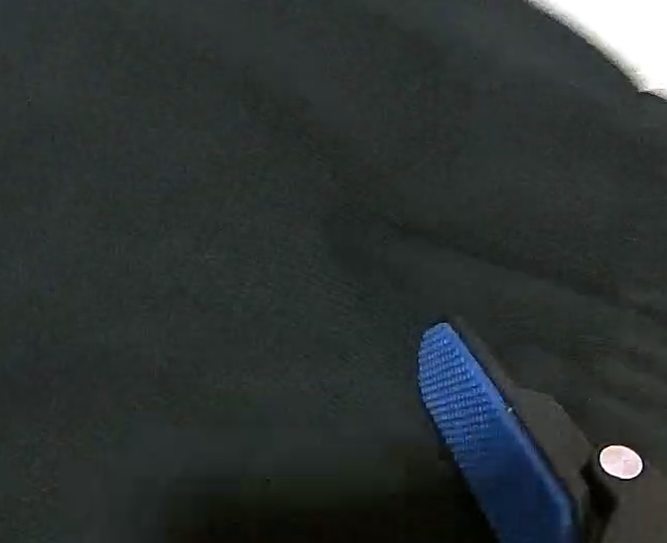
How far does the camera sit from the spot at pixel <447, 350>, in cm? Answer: 11.5
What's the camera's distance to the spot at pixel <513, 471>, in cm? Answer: 8.9
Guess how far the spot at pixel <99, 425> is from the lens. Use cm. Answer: 11.0
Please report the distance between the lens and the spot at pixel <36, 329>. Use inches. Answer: 4.5
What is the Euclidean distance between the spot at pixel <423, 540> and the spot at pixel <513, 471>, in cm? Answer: 3.4
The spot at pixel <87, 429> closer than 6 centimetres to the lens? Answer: Nope.
